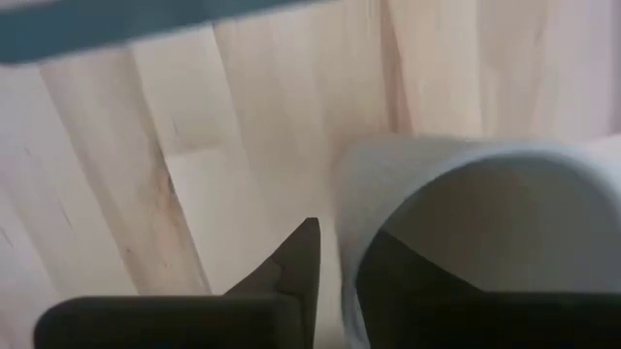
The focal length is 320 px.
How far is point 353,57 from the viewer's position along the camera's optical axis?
0.544ft

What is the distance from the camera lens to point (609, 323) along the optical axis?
35 mm

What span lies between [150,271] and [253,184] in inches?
3.43

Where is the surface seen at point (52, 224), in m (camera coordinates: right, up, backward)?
(-0.150, -0.029, -0.183)

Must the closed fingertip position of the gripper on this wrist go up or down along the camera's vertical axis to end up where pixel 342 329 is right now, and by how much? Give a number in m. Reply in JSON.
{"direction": "down", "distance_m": 0.086}

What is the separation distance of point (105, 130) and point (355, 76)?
0.456ft

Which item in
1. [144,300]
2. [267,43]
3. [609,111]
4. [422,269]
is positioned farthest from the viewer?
[609,111]

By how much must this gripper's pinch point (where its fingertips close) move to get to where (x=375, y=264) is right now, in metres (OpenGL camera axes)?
(0.006, -0.004, 0.030)

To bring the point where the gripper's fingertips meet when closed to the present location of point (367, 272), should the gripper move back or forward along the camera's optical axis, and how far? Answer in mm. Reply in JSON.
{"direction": "back", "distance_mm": 25}

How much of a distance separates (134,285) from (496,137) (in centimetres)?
23.9

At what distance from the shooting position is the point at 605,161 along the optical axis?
0.19 m

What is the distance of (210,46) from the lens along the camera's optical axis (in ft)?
0.53

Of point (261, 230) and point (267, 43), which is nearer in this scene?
point (267, 43)

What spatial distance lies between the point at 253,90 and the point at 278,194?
6.0 cm

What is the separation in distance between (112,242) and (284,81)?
0.462ft

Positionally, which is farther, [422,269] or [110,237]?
[110,237]

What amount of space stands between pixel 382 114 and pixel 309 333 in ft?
0.45

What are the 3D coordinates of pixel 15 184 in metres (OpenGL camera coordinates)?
(-0.165, -0.005, -0.175)

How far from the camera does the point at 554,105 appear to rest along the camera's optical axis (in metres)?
0.18

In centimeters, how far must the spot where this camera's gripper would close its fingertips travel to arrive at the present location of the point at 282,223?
8.5

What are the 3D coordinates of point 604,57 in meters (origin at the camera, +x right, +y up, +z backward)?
(0.165, 0.066, -0.173)

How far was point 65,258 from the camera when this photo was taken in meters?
0.19

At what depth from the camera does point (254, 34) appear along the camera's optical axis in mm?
160

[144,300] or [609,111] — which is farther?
[609,111]

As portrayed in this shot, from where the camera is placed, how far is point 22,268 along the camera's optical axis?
18.9 centimetres

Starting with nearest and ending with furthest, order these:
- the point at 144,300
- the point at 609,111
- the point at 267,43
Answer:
1. the point at 144,300
2. the point at 267,43
3. the point at 609,111

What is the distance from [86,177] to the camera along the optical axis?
0.578ft
